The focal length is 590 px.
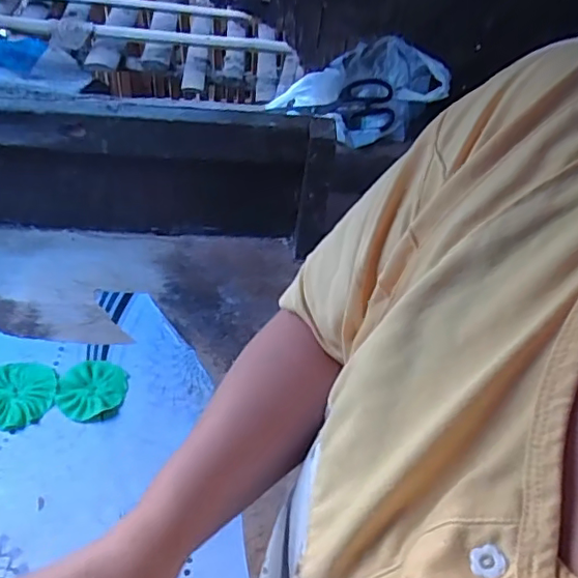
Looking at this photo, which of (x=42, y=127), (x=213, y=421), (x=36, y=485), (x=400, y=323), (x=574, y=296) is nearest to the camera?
(x=574, y=296)

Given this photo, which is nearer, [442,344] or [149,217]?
[442,344]

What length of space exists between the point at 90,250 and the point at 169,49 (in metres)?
0.316

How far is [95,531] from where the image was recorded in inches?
20.55

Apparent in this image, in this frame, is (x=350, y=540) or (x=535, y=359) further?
(x=350, y=540)

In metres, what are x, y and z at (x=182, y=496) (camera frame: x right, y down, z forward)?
(-0.057, 0.111, 0.317)

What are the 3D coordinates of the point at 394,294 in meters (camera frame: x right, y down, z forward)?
(0.054, 0.003, 0.305)

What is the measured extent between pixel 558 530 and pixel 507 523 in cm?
1.8

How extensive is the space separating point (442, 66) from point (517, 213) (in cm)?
54.6

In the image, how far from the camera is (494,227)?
0.246 meters

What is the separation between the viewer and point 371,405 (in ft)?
0.915

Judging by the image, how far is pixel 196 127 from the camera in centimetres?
62.9

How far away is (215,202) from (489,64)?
40.3 centimetres

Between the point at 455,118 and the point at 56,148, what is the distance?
49.5cm

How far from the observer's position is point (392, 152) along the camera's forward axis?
0.778 metres

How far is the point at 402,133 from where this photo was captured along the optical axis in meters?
0.776

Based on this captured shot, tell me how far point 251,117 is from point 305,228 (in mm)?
149

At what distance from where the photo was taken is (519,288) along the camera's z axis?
23.6cm

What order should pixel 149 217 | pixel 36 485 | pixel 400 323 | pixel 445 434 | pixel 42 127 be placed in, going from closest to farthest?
1. pixel 445 434
2. pixel 400 323
3. pixel 36 485
4. pixel 42 127
5. pixel 149 217

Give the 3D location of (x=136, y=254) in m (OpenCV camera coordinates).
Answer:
(-0.192, -0.044, 0.745)

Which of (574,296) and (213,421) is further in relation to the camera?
(213,421)

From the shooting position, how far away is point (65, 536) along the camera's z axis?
0.514 metres

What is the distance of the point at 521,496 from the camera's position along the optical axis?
8.47 inches
